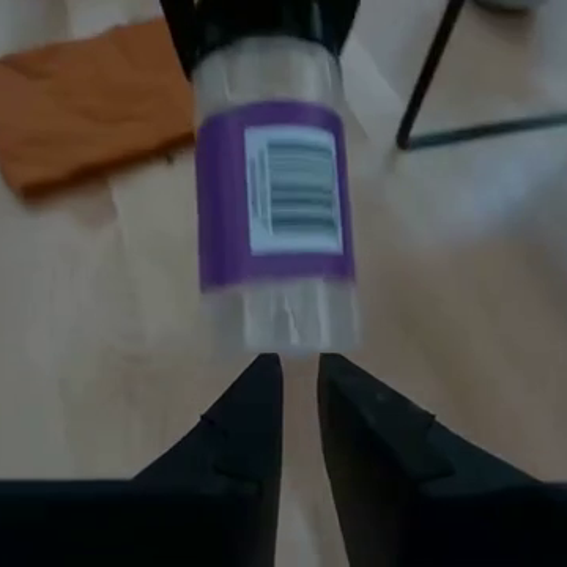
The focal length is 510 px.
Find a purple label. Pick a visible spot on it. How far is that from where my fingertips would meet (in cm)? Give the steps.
Where the fingertips would meet: pixel (301, 373), depth ≈ 10.9 cm
Purple label: pixel (270, 151), depth ≈ 14.0 cm
Ahead = object depth - fingertip depth = 14.0 - 10.9 = 3.1 cm
Right of the fingertips ≈ -0.6 cm
Down from the fingertips ≈ -5.5 cm
Total distance = √(ahead² + right² + down²) = √(3.1² + (-0.6)² + (-5.5)²) = 6.3 cm
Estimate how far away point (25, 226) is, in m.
0.28
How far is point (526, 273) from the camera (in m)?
0.30
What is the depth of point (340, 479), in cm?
8.6
